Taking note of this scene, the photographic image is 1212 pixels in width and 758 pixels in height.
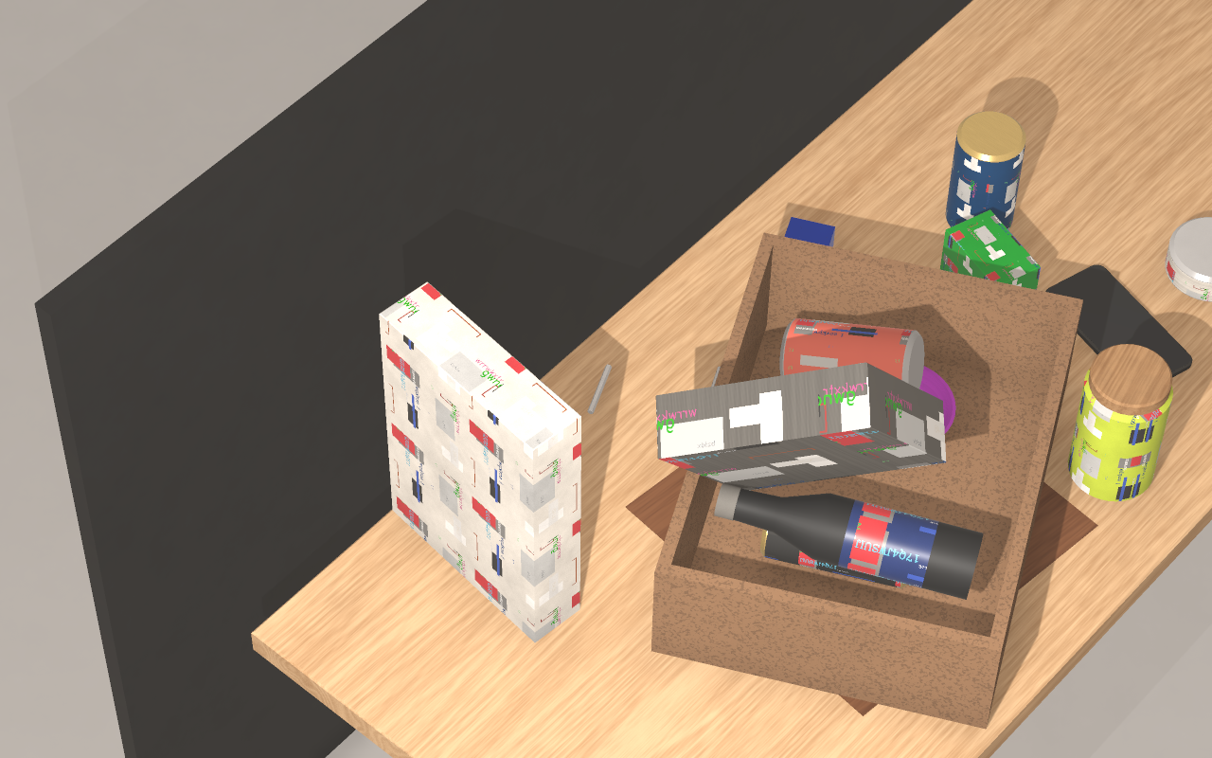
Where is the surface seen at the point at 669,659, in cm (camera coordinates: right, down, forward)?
(5.6, 24.7, 279.5)

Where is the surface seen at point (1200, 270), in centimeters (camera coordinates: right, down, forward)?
(56.8, -10.4, 303.9)

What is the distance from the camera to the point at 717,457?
269.6cm

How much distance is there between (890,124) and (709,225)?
16.88 inches

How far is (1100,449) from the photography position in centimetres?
285.2

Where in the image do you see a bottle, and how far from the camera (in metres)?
[863, 536], 2.749 metres

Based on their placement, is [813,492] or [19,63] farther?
[19,63]

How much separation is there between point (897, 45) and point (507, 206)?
731 mm

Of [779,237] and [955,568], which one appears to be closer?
[955,568]

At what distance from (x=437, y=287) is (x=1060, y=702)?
0.93 m

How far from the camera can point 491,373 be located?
2.64 meters

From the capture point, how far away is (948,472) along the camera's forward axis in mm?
2924

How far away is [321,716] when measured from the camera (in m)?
3.48

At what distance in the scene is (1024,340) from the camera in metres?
2.95

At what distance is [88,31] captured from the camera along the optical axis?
13.951 feet

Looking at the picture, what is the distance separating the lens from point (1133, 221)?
3.12 m

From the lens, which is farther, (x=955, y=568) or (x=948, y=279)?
(x=948, y=279)

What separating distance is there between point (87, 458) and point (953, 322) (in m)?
0.80
